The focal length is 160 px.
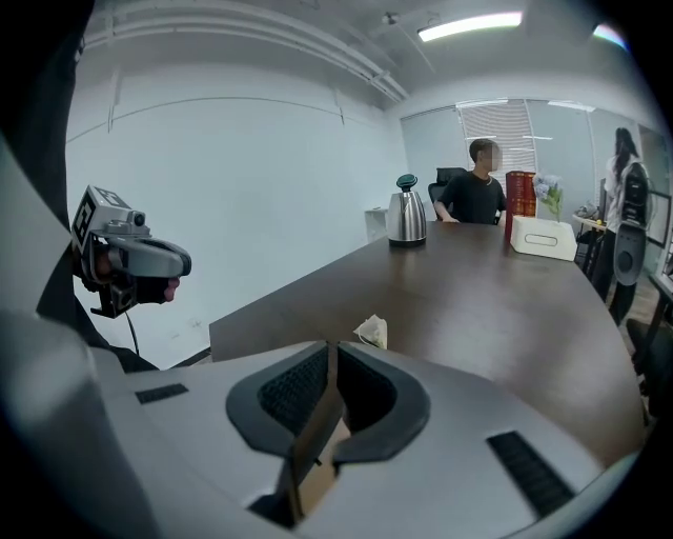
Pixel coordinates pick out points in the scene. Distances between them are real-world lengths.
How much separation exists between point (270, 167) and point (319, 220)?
767 mm

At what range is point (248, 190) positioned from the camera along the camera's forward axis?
4.170 feet

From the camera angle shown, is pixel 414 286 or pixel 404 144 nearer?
pixel 414 286

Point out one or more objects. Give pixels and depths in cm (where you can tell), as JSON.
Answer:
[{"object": "person", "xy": [478, 194]}, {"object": "kettle", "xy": [407, 219], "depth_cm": 53.9}, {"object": "tea bag", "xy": [371, 331], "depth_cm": 23.8}]

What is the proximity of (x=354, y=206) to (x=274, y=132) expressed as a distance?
1.34 m

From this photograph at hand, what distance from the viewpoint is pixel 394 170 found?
255.4cm

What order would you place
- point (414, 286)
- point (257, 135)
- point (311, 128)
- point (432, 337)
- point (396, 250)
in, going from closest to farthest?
point (432, 337) → point (414, 286) → point (396, 250) → point (257, 135) → point (311, 128)

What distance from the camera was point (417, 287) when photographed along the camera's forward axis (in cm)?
33.7

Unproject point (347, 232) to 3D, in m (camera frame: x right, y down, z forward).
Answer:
(0.189, -0.442, 2.124)

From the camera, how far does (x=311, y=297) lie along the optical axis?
0.39 m

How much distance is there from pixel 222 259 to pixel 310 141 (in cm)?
155.9

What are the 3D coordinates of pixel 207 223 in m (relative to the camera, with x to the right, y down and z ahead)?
(-1.060, -0.345, 1.115)

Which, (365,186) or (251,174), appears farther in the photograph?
(365,186)

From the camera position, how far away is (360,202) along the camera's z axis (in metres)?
2.18

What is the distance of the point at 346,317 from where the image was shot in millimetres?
301

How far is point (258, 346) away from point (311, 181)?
5.784ft

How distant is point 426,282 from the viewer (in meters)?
0.35

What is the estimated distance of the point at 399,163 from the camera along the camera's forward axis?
2552 millimetres
